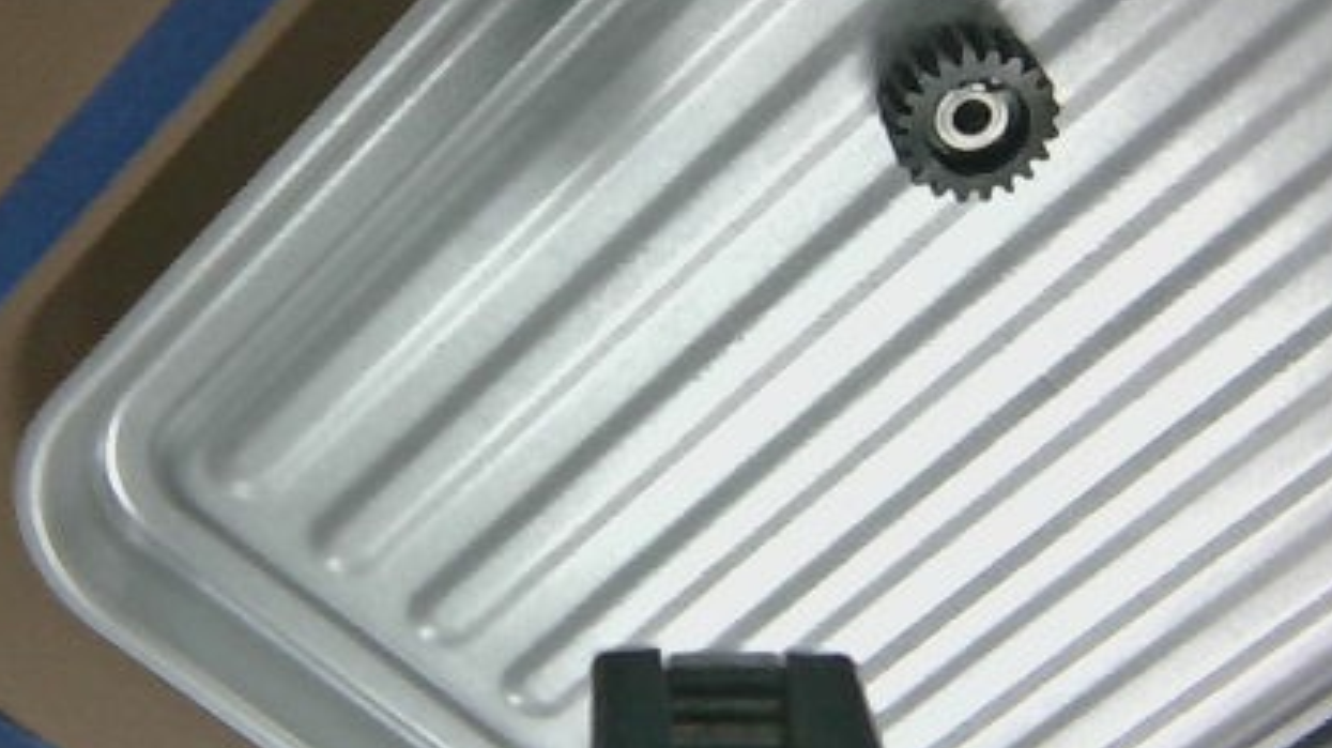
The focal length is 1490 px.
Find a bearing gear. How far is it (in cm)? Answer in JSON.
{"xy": [967, 101], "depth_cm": 19.3}
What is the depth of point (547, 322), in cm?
21.6
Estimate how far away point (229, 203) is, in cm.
21.2
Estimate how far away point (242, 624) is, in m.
0.236
